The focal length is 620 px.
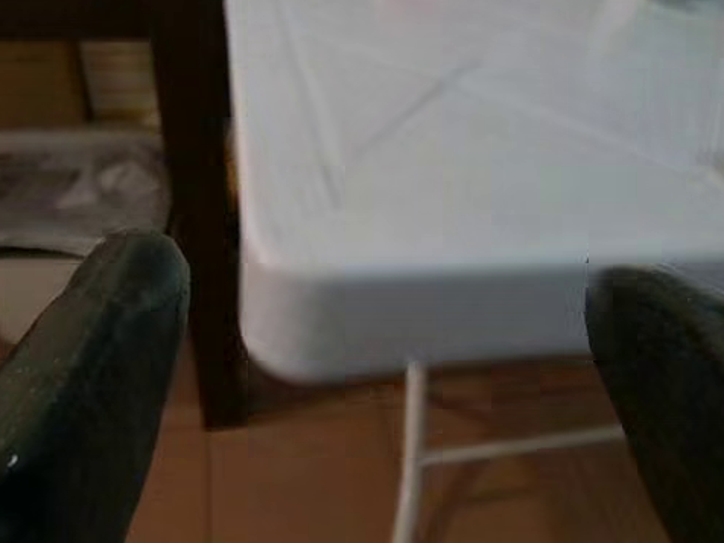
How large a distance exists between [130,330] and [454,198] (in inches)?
5.39

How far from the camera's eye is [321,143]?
8.44 inches

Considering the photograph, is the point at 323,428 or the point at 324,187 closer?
the point at 324,187

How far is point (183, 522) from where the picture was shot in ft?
2.849

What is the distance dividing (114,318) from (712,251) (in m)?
0.179

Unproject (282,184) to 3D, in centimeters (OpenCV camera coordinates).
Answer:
(-2.5, -2.8, 19.5)

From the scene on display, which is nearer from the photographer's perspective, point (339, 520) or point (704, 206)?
point (704, 206)

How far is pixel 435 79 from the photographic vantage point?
10.55 inches

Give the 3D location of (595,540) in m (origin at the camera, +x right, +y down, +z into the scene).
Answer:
(0.335, 0.386, 0.909)

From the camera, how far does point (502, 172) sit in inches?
8.28

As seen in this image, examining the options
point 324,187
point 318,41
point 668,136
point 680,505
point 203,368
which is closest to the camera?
point 680,505

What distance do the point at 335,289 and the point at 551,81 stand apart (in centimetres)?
17.2

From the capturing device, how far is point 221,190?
0.677 meters

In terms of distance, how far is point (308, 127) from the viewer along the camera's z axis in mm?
223

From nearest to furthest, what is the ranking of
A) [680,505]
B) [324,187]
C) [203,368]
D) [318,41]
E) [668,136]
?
[680,505] < [324,187] < [668,136] < [318,41] < [203,368]

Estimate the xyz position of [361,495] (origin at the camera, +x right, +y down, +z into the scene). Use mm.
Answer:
(-1, 325, 916)

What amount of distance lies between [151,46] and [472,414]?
29.65 inches

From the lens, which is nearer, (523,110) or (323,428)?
(523,110)

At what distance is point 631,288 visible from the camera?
9.1cm

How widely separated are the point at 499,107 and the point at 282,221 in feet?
0.395

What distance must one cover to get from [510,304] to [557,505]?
34.20 inches

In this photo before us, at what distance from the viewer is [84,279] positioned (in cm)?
8.0

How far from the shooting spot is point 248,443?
3.144 feet
